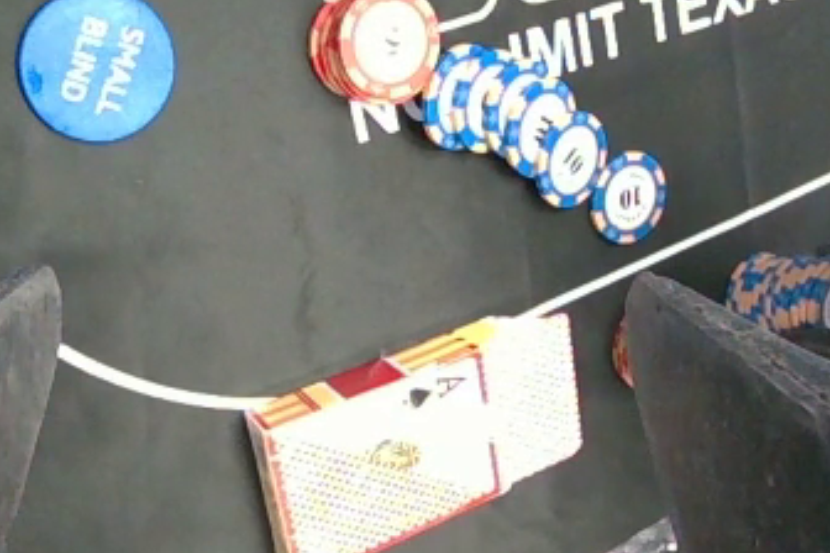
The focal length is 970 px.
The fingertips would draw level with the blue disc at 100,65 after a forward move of 5.6 in.
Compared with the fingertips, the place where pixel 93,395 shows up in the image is lower.
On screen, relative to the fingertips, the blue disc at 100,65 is higher.
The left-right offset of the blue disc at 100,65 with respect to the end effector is 3.1 in to the left.
